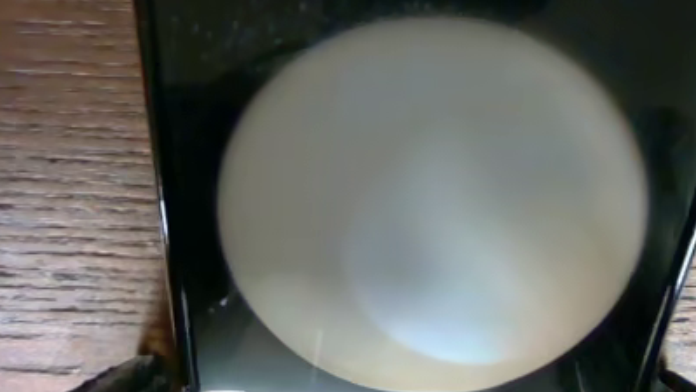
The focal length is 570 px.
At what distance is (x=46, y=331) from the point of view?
10.4 centimetres

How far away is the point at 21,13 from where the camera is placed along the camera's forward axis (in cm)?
8.1

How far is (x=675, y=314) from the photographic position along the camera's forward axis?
0.287 feet

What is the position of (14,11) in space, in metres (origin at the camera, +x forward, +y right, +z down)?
(0.081, -0.045, -0.025)

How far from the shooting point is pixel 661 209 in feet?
0.238

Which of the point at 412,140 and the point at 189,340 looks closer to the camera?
the point at 412,140

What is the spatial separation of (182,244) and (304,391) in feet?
0.099

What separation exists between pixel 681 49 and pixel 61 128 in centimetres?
8.5

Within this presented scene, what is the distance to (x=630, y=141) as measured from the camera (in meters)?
0.068

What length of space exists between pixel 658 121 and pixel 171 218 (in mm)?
67

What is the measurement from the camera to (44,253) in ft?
0.320

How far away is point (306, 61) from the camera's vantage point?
0.226 ft

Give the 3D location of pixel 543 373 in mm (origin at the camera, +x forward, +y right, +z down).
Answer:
(84, 30, 27)

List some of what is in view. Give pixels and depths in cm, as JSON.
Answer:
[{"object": "phone", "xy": [445, 232], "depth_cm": 7.2}]

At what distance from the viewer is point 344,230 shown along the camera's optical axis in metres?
0.074

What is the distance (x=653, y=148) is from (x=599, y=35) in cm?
1.7

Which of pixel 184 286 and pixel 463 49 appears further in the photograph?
pixel 184 286
